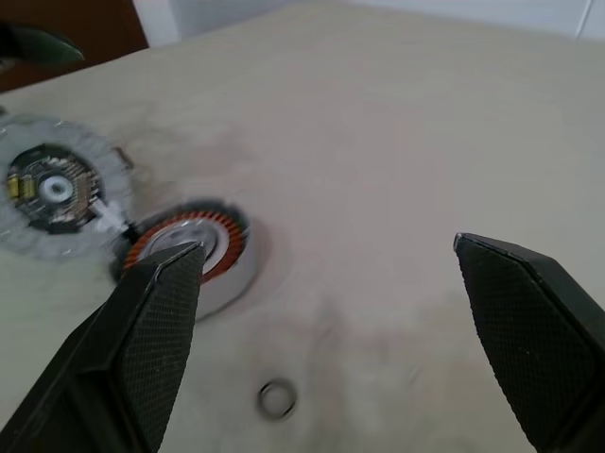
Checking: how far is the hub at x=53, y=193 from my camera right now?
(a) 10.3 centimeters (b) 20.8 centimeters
b
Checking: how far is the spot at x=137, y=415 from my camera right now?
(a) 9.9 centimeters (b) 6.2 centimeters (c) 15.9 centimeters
b
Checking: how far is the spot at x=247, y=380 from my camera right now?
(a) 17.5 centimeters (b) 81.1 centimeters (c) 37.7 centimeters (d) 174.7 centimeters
a
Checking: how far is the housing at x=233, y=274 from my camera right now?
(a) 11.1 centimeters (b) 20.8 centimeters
b
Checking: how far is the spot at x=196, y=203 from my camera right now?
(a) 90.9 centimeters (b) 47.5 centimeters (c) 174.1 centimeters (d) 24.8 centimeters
d
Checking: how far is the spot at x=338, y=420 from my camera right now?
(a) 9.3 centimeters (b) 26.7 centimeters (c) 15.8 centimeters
c
